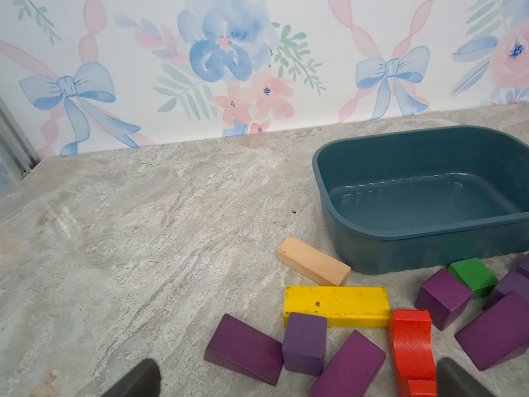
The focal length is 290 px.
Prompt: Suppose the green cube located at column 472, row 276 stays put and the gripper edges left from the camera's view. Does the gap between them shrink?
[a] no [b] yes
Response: a

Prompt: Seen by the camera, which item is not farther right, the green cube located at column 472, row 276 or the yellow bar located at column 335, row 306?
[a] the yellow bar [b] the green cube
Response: a

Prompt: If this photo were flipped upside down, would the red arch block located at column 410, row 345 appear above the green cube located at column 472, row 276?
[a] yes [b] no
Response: a

